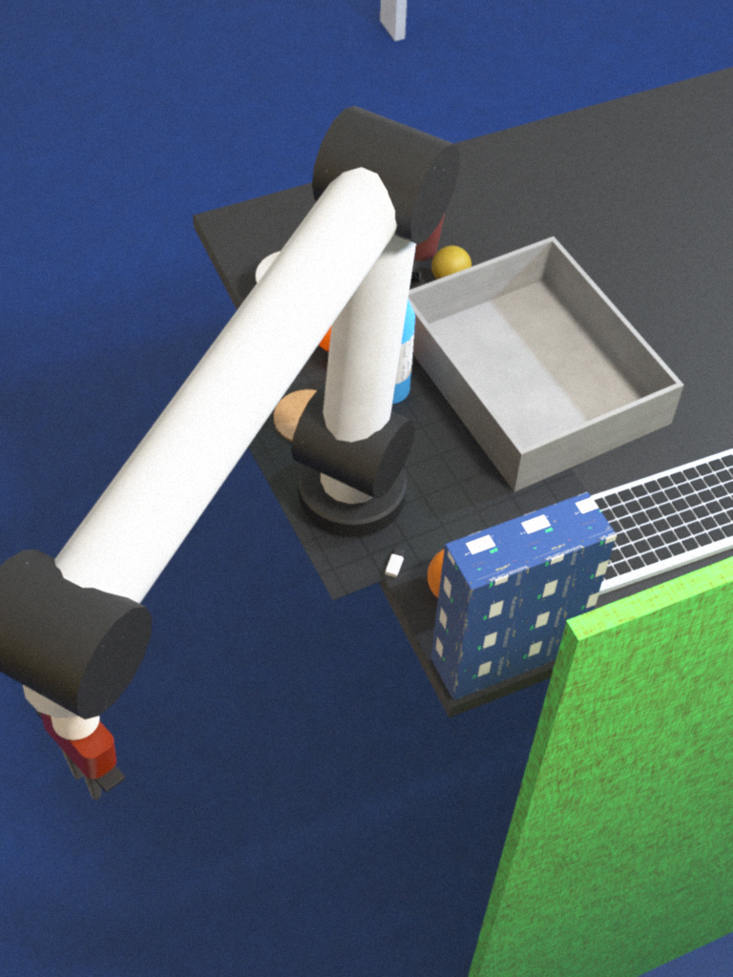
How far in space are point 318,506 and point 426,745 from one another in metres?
0.987

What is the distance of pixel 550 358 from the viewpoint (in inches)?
72.87

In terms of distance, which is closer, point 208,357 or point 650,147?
point 208,357

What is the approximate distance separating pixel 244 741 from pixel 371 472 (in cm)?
109.0

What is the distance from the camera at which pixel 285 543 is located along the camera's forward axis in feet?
9.101

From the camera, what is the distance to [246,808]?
243.0cm

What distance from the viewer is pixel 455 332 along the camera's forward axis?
6.153ft

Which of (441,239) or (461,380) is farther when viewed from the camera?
(441,239)

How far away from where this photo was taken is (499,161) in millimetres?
2097

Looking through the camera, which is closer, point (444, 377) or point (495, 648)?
point (495, 648)

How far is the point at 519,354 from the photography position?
6.082 ft

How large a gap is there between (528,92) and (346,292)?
259.5 centimetres

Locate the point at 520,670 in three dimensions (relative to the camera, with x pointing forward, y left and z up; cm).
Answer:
(155.4, -17.9, -21.1)

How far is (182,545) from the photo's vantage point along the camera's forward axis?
2766 mm

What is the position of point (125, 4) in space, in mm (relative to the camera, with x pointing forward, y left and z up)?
(3867, 695, 1396)

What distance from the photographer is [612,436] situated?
1.736m

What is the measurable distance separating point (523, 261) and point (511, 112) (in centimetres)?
187.5
